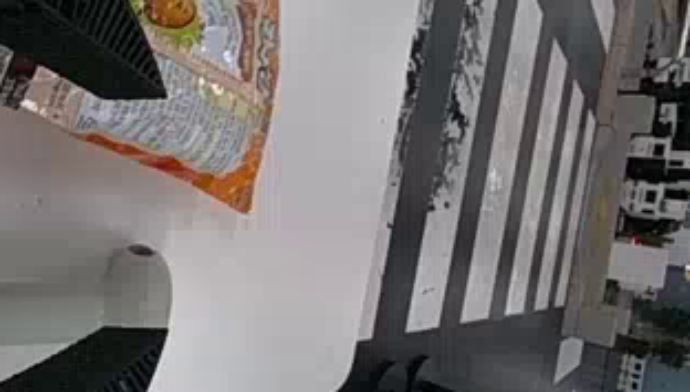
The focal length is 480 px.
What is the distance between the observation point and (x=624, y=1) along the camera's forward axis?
586.7 centimetres

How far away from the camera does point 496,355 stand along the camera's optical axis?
3731 mm

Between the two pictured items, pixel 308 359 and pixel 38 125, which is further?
pixel 308 359

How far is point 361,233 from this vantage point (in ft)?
1.821

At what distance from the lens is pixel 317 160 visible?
1.564 feet

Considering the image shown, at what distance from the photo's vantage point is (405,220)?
2.234 meters

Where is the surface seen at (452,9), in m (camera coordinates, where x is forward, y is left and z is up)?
(2.363, -0.518, 0.900)

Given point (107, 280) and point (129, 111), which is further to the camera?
point (107, 280)

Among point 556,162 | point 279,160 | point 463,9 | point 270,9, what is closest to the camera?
point 270,9

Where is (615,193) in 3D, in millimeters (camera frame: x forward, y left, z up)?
(6888, -3844, 27)

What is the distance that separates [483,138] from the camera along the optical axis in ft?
9.522

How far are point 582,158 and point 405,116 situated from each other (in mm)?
4128

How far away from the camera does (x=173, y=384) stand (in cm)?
36.7

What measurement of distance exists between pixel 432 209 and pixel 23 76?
2.325 metres

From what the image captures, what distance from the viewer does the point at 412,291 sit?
7.819ft

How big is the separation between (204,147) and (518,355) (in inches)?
179.56

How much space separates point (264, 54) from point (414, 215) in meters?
2.015

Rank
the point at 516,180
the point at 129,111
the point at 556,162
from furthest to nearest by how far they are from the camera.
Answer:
1. the point at 556,162
2. the point at 516,180
3. the point at 129,111

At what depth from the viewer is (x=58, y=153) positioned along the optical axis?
28.0 centimetres

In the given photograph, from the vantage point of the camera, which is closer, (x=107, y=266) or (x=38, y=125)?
(x=38, y=125)

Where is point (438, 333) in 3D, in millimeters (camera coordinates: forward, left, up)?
(2731, -535, -785)

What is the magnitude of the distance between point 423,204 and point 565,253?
11.928 feet

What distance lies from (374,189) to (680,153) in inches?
382.59
